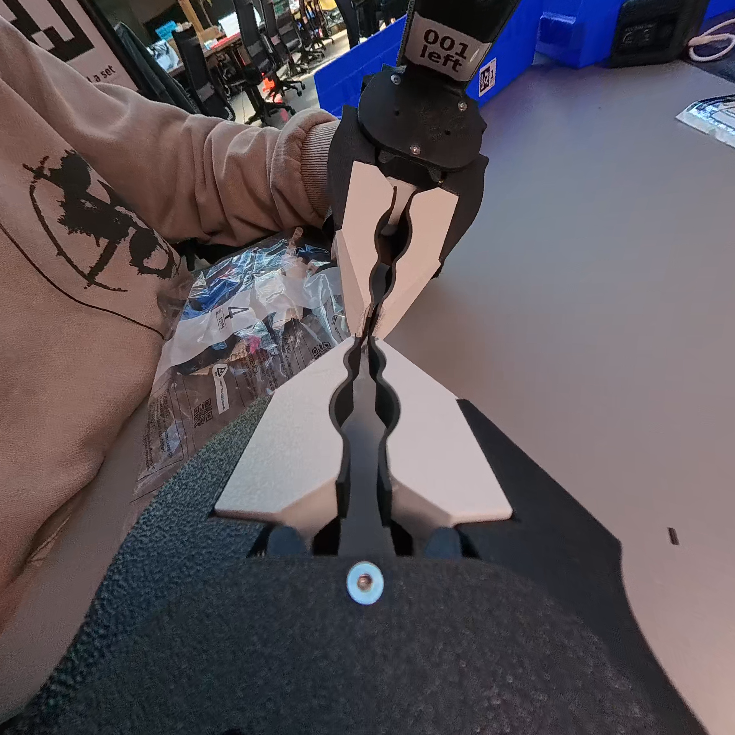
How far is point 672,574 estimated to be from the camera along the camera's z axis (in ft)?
0.394

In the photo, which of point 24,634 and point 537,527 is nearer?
point 537,527

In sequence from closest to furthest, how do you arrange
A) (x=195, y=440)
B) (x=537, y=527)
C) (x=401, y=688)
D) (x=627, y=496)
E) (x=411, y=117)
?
(x=401, y=688) → (x=537, y=527) → (x=627, y=496) → (x=411, y=117) → (x=195, y=440)

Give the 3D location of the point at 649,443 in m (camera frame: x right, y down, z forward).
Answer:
(0.134, 0.036, 0.147)

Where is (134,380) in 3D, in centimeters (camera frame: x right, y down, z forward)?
(-21.7, 1.2, 28.7)

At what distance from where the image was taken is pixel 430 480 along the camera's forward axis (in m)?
0.070

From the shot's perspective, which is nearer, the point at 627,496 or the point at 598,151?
the point at 627,496

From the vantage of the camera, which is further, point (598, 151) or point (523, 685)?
point (598, 151)

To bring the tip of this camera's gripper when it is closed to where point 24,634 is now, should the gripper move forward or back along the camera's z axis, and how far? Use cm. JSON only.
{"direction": "forward", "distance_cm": 3.5}

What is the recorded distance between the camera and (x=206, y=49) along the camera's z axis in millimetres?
3188

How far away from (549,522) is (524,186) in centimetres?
33.9

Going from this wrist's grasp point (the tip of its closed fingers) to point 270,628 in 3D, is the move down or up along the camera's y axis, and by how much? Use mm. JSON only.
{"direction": "down", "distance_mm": 52}

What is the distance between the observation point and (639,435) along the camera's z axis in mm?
151

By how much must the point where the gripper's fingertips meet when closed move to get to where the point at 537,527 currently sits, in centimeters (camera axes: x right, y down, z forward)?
(3.4, 4.6, -9.1)

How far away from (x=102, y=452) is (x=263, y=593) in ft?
0.978

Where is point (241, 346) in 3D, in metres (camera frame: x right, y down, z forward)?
(-0.092, -0.015, 0.224)

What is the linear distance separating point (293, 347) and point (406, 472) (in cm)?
16.2

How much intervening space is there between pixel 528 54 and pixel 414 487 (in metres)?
0.679

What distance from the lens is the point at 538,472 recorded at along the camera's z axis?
0.072 metres

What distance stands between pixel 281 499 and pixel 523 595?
0.047 m

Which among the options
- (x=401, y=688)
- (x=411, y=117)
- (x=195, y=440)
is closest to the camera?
(x=401, y=688)

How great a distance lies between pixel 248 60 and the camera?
3747 millimetres

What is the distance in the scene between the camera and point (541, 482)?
0.230 ft

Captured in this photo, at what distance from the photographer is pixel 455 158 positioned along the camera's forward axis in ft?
0.564

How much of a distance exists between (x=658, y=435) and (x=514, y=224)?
0.205 metres

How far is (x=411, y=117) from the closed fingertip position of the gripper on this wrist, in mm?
127

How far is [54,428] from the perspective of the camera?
234 millimetres
